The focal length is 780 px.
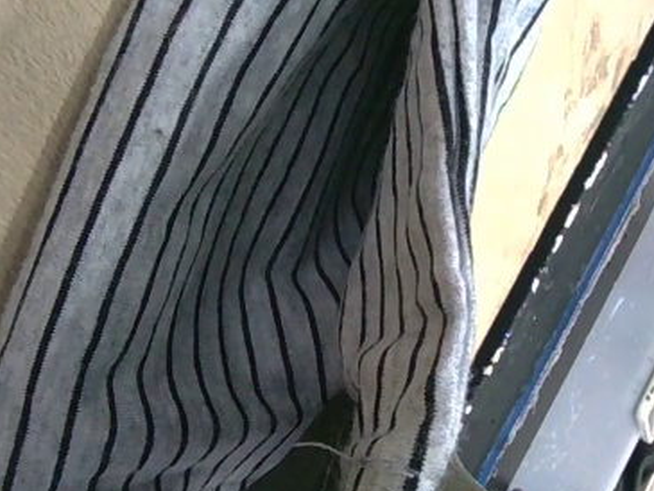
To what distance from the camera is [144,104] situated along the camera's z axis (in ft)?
0.39

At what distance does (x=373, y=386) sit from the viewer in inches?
4.23

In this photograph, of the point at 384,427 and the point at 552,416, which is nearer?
the point at 384,427

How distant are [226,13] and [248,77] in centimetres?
1.1

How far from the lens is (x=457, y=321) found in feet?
0.32

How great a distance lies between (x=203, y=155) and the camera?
0.421 feet

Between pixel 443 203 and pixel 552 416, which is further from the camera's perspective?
pixel 552 416

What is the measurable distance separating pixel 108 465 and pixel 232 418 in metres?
0.02

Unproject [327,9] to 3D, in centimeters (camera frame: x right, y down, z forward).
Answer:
(0.1, -4.0, 13.4)

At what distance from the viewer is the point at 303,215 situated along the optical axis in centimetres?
15.1

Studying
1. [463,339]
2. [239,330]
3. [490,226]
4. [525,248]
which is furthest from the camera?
[525,248]

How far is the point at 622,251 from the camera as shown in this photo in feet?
1.30

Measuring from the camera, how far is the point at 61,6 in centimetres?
11.1

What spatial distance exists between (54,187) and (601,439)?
0.55m

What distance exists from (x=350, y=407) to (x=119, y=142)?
0.06 metres

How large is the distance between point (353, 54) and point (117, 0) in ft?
0.14

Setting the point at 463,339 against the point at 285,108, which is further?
the point at 285,108

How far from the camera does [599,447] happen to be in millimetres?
596

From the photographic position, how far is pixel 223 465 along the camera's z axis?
0.15 metres

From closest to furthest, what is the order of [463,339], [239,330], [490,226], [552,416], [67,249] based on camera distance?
[463,339]
[67,249]
[239,330]
[490,226]
[552,416]

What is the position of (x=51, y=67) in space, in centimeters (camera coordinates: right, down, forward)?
(-3.7, -2.4, 11.3)

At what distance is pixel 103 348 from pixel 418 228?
0.180ft

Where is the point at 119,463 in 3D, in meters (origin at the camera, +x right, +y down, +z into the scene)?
(-0.036, 0.038, 0.138)
